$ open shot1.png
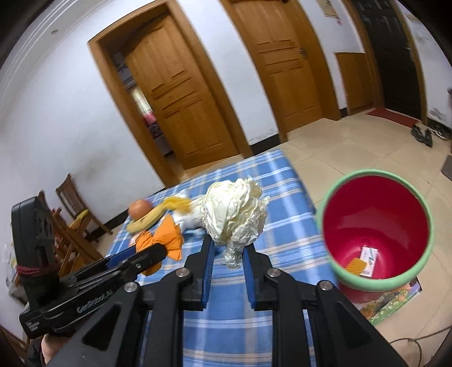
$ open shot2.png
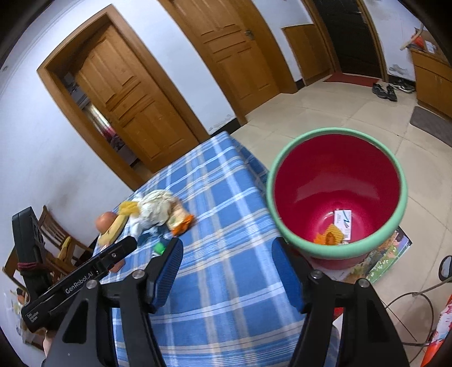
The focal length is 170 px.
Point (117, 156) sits 5 feet from the camera.
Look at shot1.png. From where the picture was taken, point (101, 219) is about 6 feet away.
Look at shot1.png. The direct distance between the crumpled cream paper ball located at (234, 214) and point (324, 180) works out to 4 feet.
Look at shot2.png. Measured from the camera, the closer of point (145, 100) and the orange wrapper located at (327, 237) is the orange wrapper located at (327, 237).
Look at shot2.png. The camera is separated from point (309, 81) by 6 feet.
